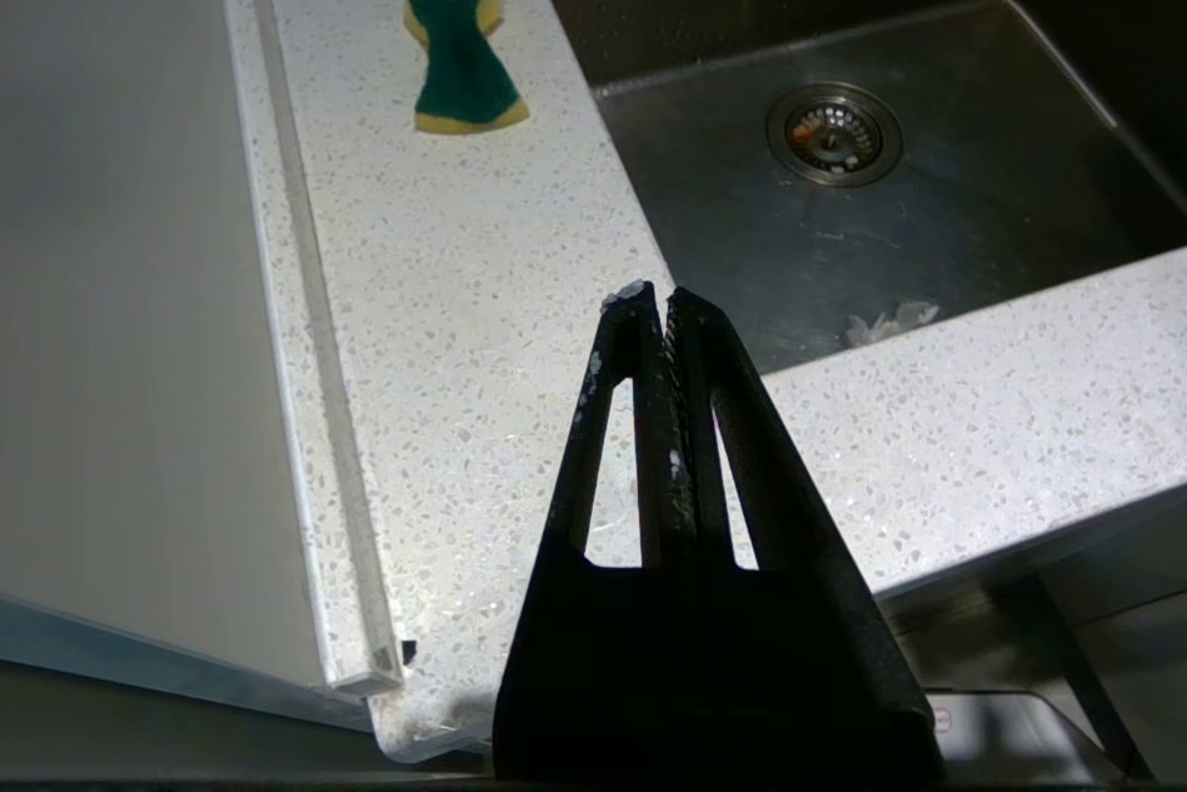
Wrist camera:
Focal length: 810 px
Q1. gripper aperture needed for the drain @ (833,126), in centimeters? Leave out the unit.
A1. 11.5

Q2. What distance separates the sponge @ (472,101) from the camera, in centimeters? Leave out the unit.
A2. 41.6

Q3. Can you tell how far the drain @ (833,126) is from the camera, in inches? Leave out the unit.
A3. 27.5

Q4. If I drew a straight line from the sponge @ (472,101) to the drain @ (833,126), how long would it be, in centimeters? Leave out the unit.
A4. 39.8

